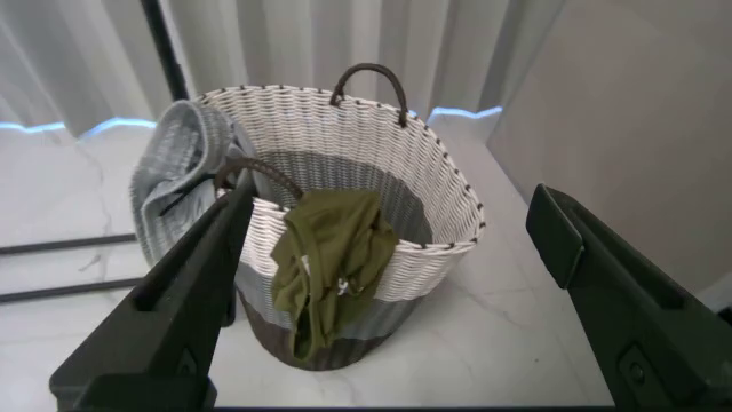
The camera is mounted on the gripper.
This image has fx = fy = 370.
Q1. Estimate the camera's range to point (400, 53). Report lengths in millimeters. Leave out the unit.
A1. 1241

Q2. ok so point (710, 163) and point (353, 30), which one is further away from the camera in this shot
A2. point (353, 30)

Q3. I need the actual distance from point (243, 29) to point (549, 33), not the on-screen one. Report lengths in millimeters. Leave out the unit.
A3. 890

Q4. How distant is point (619, 111) from point (400, 53), in millimeters? Leave out the unit.
A4. 678

Q5. which is deeper point (243, 29) or point (321, 174)
A5. point (243, 29)

Q6. So how far away from us is point (549, 33) in this picture, in millimeters? Leave out the unit.
A6. 1043

Q7. I'd like the distance from the camera to point (619, 111). Report lengths in millimeters. Leave out the unit.
A7. 840

